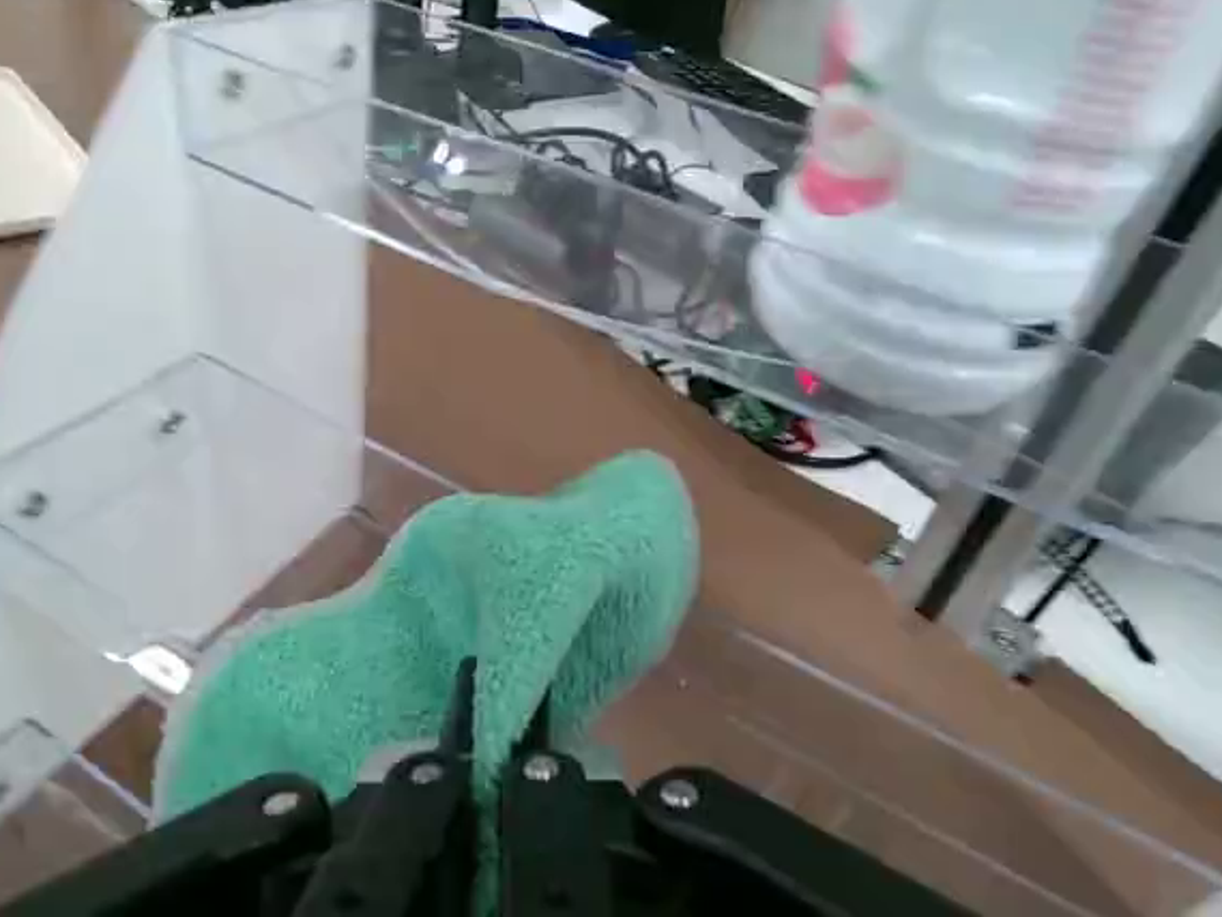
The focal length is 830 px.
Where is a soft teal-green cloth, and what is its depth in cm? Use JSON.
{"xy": [565, 585], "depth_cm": 14.2}
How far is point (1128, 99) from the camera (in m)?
0.128
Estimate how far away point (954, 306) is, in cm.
15.0
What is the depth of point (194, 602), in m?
0.296
